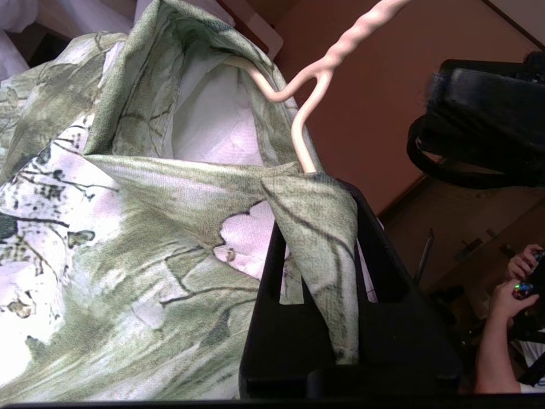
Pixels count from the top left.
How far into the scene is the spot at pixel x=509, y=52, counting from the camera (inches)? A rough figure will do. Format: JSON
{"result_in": 90}
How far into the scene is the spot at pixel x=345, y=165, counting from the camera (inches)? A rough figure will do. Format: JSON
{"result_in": 101}
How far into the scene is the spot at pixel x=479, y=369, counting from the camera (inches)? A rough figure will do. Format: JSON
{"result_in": 35}
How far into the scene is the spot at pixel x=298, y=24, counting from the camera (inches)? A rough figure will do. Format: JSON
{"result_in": 108}
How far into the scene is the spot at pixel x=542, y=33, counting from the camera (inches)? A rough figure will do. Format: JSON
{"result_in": 87}
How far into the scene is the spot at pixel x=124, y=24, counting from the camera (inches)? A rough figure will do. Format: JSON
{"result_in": 71}
